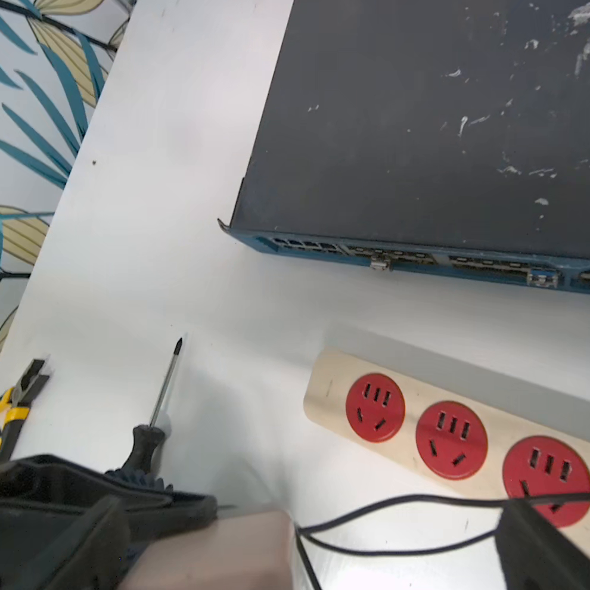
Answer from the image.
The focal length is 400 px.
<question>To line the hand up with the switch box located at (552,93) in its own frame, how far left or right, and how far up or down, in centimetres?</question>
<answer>Go 13.1 cm to the right and 7.9 cm up.</answer>
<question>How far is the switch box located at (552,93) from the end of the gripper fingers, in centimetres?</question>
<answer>23.6 cm, roughly.</answer>
